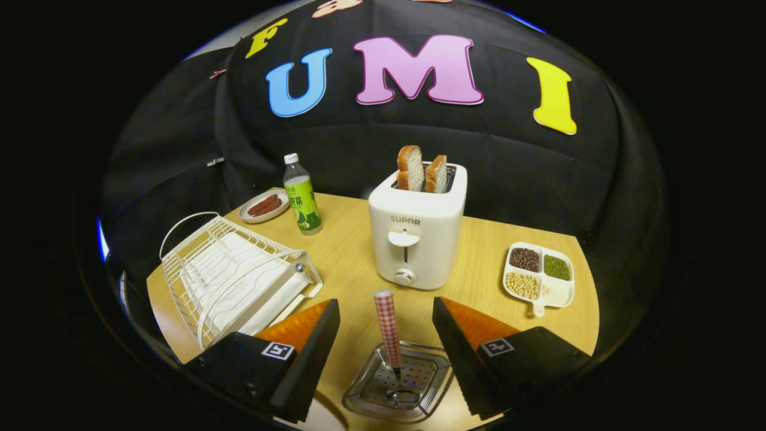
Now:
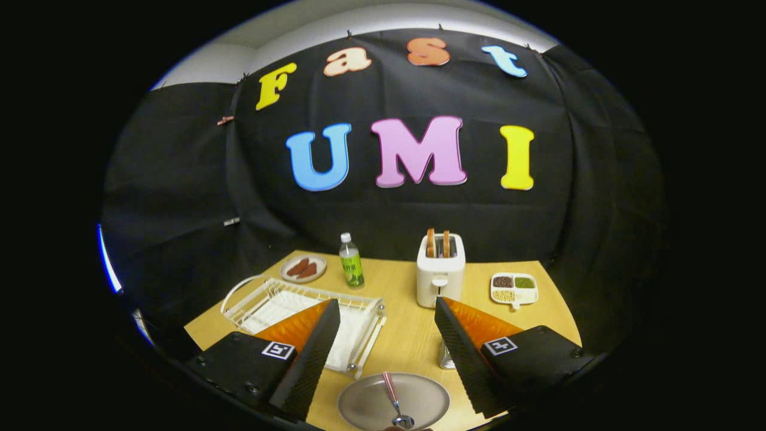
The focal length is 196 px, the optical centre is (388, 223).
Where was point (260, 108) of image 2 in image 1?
[248, 56]
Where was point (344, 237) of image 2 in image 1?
[291, 157]
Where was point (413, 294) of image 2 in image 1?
[373, 254]
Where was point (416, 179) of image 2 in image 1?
[410, 95]
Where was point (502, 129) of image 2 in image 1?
[530, 59]
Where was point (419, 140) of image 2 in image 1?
[414, 54]
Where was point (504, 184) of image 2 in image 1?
[537, 118]
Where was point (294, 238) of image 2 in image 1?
[276, 175]
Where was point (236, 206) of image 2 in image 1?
[221, 147]
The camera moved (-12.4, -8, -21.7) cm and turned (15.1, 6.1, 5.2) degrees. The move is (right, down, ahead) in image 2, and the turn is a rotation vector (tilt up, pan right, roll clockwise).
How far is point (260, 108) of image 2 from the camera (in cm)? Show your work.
Same point in image 1: (248, 56)
Lens distortion: too large to triangulate
Depth: about 71.6 cm
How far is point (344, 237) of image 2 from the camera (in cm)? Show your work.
Same point in image 1: (291, 157)
Lens distortion: too large to triangulate
Depth: about 56.4 cm
